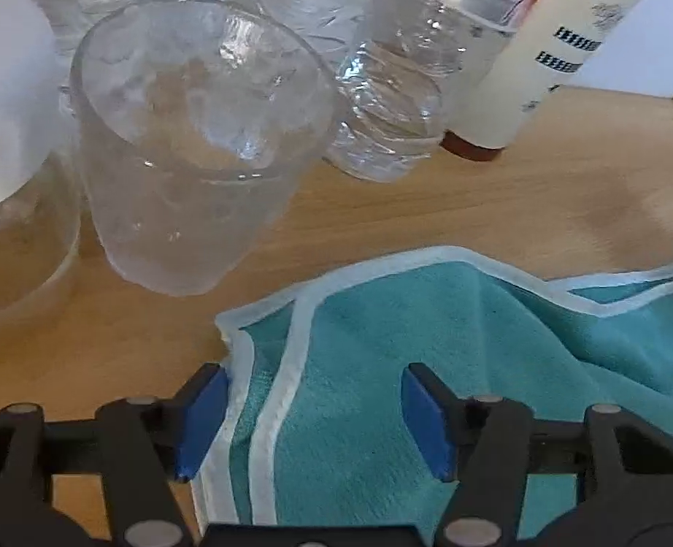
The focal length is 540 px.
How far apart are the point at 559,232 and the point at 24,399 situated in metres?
0.30

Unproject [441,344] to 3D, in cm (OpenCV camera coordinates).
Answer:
(4.3, 2.9, 22.3)

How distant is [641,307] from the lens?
0.30 meters

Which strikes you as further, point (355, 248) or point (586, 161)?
point (586, 161)

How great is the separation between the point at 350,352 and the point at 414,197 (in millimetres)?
116

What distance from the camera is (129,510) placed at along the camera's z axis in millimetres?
62

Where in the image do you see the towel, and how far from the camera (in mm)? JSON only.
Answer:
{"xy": [460, 326], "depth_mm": 230}

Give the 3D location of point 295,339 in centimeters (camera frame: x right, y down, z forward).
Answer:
(-1.5, 2.4, 19.8)

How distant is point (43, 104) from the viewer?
118 mm

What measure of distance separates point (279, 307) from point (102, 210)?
3.19 inches

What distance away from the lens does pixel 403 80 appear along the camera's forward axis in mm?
230

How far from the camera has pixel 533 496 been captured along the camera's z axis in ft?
0.68

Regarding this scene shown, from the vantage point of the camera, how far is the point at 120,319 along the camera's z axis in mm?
194

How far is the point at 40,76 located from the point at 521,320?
217 millimetres

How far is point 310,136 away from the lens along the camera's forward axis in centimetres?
16.4

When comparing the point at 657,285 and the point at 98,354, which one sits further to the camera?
the point at 657,285

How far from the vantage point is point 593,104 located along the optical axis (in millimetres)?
454

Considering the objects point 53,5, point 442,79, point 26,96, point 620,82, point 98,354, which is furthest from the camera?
point 620,82
